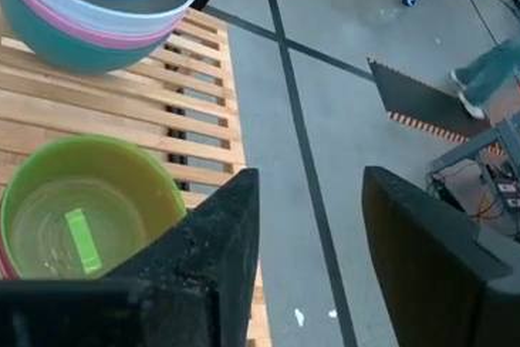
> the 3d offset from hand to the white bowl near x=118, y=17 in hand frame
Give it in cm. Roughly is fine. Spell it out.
Left eleven centimetres, up zero centimetres and forward twenty-two centimetres
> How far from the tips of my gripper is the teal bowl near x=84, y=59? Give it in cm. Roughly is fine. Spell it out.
Twenty-nine centimetres
